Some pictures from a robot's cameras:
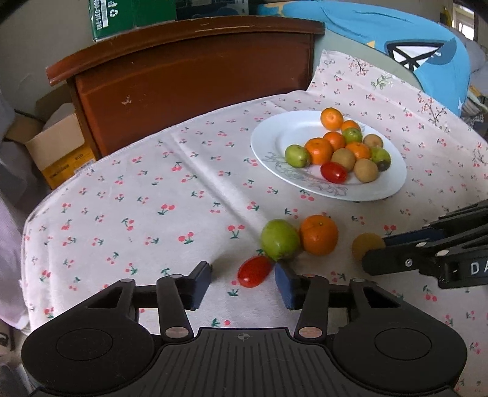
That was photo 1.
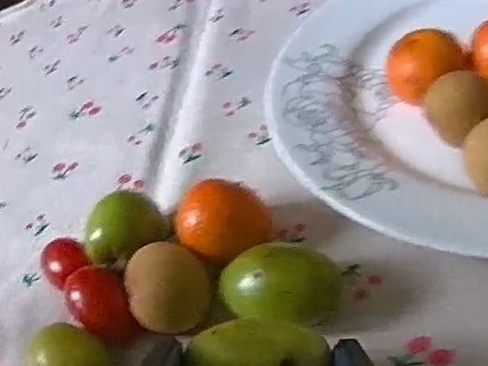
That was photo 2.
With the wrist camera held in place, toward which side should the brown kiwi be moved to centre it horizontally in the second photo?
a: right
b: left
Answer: a
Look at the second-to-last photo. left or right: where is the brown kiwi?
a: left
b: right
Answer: b
